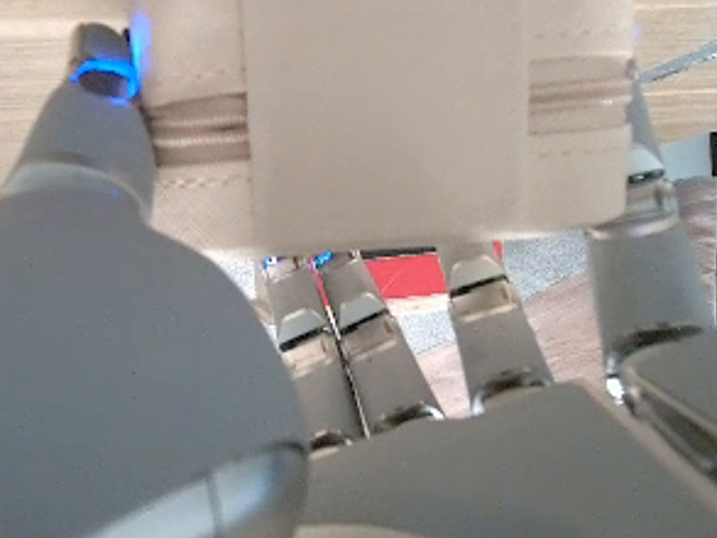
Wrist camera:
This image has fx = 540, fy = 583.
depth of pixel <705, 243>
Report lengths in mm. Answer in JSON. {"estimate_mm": 864}
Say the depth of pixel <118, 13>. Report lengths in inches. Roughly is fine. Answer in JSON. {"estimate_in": 6}
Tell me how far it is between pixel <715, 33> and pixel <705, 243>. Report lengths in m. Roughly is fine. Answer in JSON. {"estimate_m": 0.72}
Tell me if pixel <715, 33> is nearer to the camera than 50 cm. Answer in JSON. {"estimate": true}
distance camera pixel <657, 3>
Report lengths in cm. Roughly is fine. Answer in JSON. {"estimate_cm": 20}
